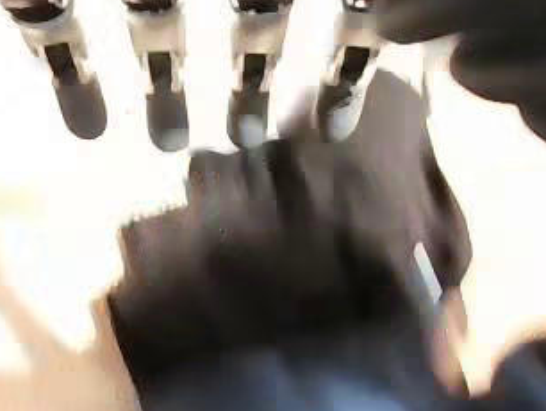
- Estimate how far from the lens point column 332, row 377 is. Report lengths in cm.
- 14.5 cm
- farther from camera: point column 454, row 15 or point column 423, row 394?
- Point column 423, row 394
- Point column 332, row 377 and point column 454, row 15: distance (cm)?
- 9.3 cm
- Q: distance between point column 438, row 22 and point column 545, row 33 (cm)?
- 1.3 cm
- how far away is point column 438, row 22 from the camera in this shot
Report lengths in cm.
- 8.5 cm
- Need depth of point column 545, row 33 from the camera. Report lengths in cm.
- 8.5 cm
